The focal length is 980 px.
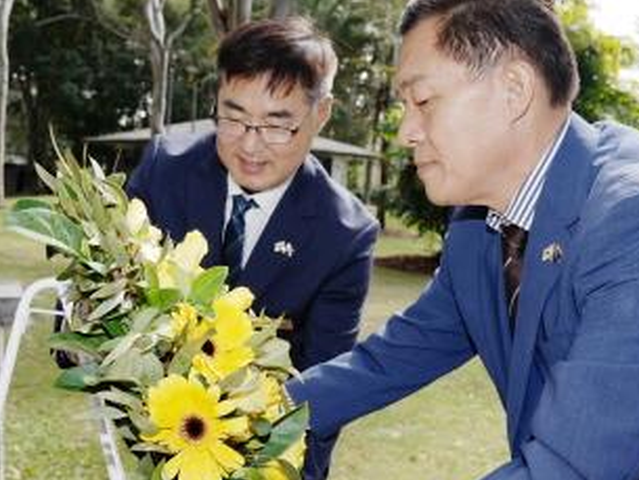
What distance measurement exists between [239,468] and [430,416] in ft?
23.4

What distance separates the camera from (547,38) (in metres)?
1.80

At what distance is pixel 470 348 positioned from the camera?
2524mm

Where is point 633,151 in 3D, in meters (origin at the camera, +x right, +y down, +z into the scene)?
(0.55, -0.15, 1.81)

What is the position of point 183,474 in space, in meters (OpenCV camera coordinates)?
(-0.22, 0.38, 1.57)

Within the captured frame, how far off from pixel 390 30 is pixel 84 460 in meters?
16.1

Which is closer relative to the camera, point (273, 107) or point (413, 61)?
point (413, 61)

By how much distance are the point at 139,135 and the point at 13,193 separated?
2083cm

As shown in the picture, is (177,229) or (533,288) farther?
(177,229)

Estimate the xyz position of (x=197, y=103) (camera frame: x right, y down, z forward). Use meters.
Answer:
(-5.44, -6.04, 43.82)

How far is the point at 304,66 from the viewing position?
2831mm

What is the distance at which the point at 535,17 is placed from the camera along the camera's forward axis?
1.81 meters

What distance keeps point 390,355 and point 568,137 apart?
801mm

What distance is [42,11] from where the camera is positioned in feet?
133

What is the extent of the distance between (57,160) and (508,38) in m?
0.86

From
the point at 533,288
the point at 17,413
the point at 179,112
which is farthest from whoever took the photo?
the point at 179,112

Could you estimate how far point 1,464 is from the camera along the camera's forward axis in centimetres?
617

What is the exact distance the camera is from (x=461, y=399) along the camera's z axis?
30.7 ft

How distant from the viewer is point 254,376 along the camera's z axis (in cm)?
169

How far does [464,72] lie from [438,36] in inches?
3.4

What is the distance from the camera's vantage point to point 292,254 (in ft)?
9.89

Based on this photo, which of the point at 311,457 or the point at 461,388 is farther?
the point at 461,388

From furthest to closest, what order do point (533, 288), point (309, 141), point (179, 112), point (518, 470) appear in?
point (179, 112), point (309, 141), point (533, 288), point (518, 470)
